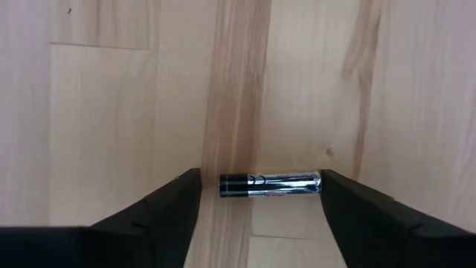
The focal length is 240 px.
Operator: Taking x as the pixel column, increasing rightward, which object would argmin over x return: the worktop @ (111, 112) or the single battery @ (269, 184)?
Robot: the worktop
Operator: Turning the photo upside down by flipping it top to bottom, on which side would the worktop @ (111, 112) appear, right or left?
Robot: left
